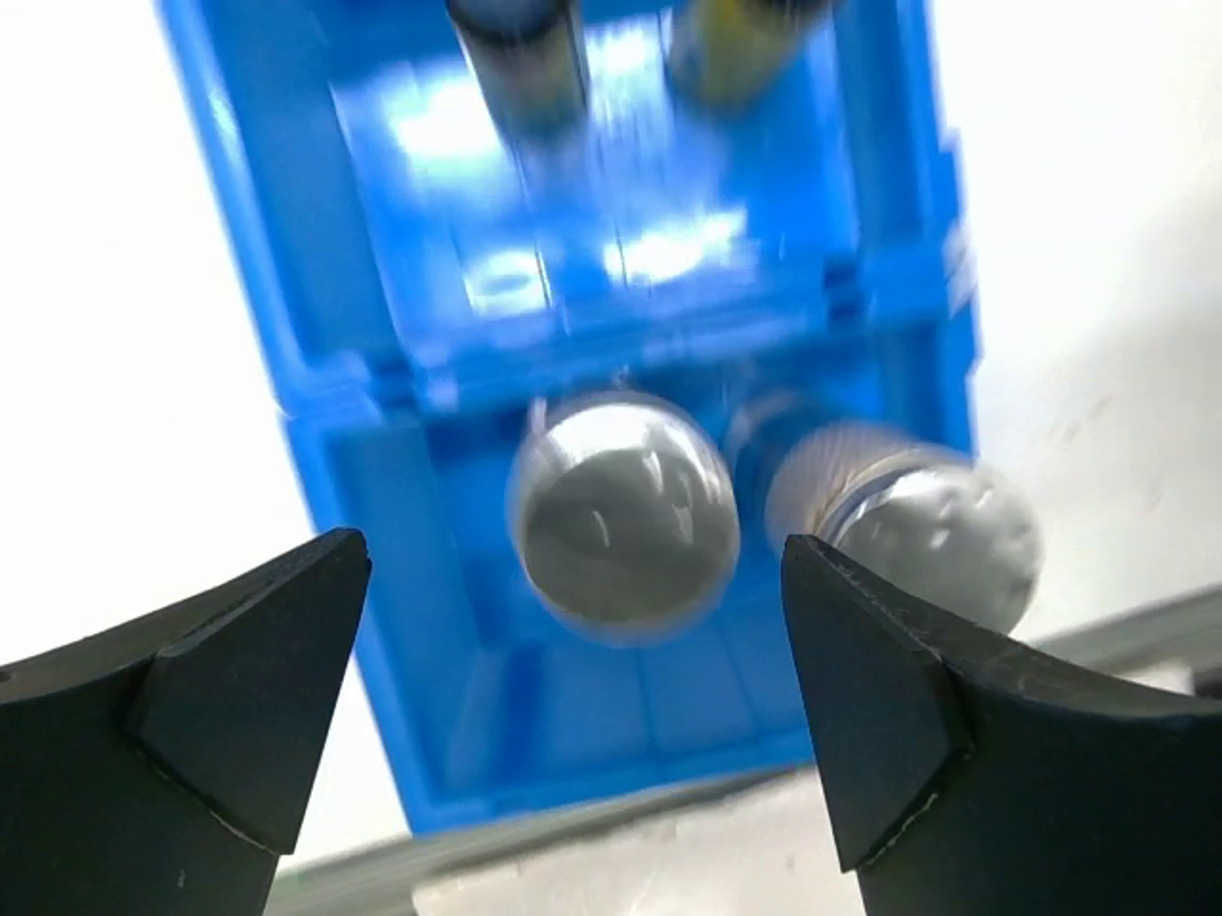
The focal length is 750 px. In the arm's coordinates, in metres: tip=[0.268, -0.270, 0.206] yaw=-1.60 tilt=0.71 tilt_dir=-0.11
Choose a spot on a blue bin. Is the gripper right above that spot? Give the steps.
Blue bin: at (447, 275)
Spot straight below the gripper: (566, 503)
Error right in the picture ≈ -0.049 m
Error up in the picture ≈ 0.067 m
Picture right, in the arm's axes = (cos(yaw), sin(yaw)) = (cos(-1.60), sin(-1.60)) = (-0.029, -1.000)
Picture up, in the arm's axes = (-sin(yaw), cos(yaw)) = (1.000, -0.029)
Move = error right · picture right + error up · picture up = -0.049 · (-0.029, -1.000) + 0.067 · (1.000, -0.029) = (0.068, 0.047) m
New position = tip + move = (0.268, -0.270) + (0.068, 0.047) = (0.336, -0.223) m
Distance to move = √(0.068² + 0.047²) = 0.083 m
Lined up (within 0.02 m)? 0.083 ≥ 0.02, so no
